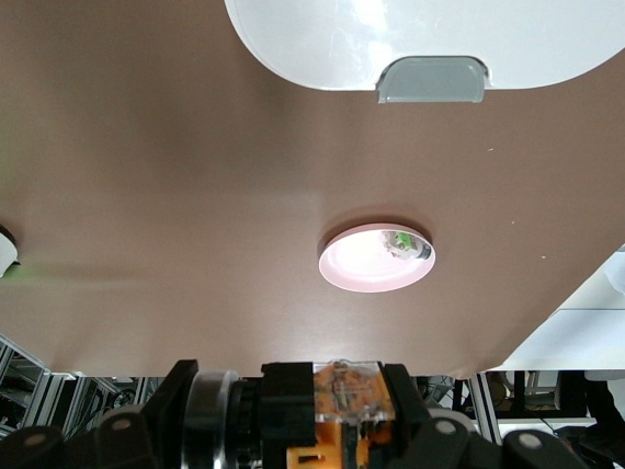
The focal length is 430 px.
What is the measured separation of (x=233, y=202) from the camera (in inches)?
22.80

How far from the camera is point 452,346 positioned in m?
1.021

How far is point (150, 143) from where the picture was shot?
49.1 centimetres

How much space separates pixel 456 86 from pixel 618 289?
0.762m

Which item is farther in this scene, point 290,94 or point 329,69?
point 290,94

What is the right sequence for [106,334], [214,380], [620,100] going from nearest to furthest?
1. [214,380]
2. [620,100]
3. [106,334]

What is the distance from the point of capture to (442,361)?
1.108 m

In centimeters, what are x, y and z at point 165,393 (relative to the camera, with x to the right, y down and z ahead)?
(-4.5, 4.9, 13.0)

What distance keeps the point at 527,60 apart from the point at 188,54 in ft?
0.977

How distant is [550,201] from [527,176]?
0.072 m

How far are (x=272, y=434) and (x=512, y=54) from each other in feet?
0.775

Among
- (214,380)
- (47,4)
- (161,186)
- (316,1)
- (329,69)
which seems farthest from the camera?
(161,186)

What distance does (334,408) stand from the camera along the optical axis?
0.408ft

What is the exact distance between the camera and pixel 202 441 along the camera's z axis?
121 millimetres

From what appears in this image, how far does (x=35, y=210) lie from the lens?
1.933 ft

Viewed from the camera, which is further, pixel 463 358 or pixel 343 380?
pixel 463 358

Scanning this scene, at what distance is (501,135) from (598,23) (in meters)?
0.267

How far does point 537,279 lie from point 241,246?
1.745 feet

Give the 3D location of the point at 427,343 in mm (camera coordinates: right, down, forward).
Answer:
(272, 259, 1006)

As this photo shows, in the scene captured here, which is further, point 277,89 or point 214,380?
point 277,89

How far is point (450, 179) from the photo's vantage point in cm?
54.4

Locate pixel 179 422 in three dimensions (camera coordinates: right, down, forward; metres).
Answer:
(-0.041, 0.058, 0.130)

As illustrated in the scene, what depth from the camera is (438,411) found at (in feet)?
0.401
